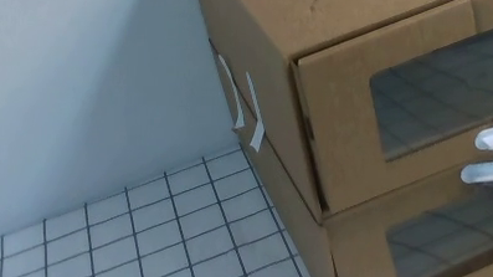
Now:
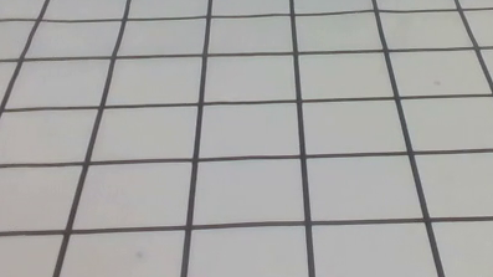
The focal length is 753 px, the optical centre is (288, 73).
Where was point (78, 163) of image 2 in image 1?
out of view
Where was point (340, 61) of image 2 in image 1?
out of view
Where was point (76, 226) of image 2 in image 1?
out of view
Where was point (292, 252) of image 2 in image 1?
out of view
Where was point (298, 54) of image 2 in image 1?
out of view
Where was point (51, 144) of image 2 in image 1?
out of view
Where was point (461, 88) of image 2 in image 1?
out of view
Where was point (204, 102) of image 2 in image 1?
out of view
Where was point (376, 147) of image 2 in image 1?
out of view
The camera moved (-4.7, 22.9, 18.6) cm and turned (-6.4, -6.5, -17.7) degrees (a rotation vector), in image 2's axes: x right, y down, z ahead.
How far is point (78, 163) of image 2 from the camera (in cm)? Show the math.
In image 1: out of view, so can't triangulate
Estimated depth ≈ 32.9 cm
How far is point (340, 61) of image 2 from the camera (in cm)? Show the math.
In image 1: out of view, so can't triangulate
Estimated depth ≈ 38.7 cm
